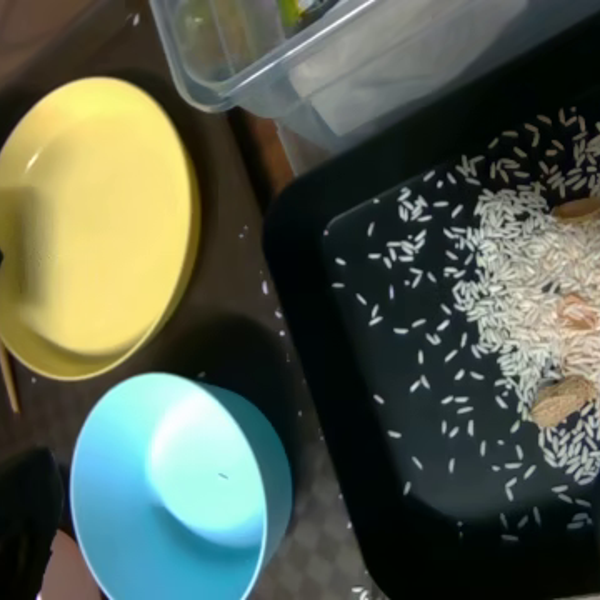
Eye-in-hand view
Query: If the yellow plate near (89, 215) were pushed to the right in the image, would it end up nearer the photo's centre?
Result: Yes
Query: Moving the blue bowl near (182, 475) away from the photo's centre by pushing: which side is the pusher on, right or left?
Result: Right
Query: In an unaltered print of this photo, which half, left or right, should you tell a friend to check for the part of the blue bowl near (182, 475)?
Result: Left
